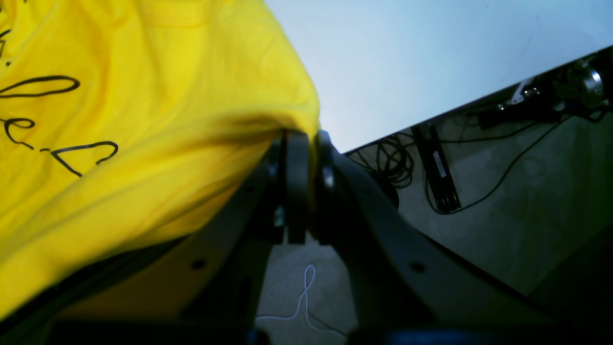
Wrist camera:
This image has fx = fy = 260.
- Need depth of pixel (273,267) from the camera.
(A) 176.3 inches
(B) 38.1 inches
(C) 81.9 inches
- B
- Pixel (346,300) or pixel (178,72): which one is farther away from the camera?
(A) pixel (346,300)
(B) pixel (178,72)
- A
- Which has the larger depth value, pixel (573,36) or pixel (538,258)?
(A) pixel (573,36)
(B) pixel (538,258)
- B
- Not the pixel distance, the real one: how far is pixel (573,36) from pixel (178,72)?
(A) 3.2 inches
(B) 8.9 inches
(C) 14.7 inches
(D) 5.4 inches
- C
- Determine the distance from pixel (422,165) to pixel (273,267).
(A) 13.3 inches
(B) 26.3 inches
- B
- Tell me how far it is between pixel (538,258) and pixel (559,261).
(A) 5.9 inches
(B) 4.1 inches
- B
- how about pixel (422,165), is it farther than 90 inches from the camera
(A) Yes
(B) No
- B
